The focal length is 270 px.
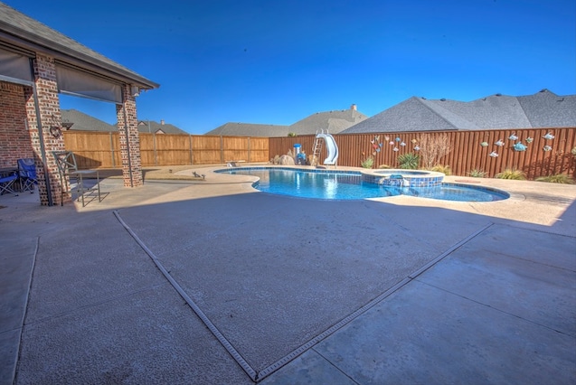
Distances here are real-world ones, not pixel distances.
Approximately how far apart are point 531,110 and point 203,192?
30179mm

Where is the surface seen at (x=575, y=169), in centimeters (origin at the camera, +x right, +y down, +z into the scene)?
(1094, -88, 1035)

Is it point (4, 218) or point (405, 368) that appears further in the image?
point (4, 218)

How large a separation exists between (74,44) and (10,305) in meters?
6.97

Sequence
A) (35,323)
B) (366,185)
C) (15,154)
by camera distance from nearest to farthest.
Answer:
(35,323) → (15,154) → (366,185)

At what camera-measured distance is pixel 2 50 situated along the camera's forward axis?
4.84 meters

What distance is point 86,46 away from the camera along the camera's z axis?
753 centimetres

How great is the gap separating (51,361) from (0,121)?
953cm

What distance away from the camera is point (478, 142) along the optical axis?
40.7ft

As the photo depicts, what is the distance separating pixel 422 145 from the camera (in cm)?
1398

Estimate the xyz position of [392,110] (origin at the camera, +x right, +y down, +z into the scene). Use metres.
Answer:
(9.31, -7.27, 24.10)

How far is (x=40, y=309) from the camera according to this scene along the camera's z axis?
220cm

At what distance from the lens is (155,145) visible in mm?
17128

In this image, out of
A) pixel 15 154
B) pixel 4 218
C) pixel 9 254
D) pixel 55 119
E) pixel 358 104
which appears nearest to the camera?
pixel 9 254

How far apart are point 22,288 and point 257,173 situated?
43.2 ft

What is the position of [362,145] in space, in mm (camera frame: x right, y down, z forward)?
(4605, -2899, 16864)

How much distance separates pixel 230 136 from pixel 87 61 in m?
13.8

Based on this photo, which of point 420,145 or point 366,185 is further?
point 420,145

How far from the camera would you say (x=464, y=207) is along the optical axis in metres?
5.95

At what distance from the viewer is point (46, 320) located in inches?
81.1

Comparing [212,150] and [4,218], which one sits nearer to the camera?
[4,218]

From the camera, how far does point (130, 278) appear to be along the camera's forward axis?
2.74 metres

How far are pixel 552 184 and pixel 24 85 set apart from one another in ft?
50.8
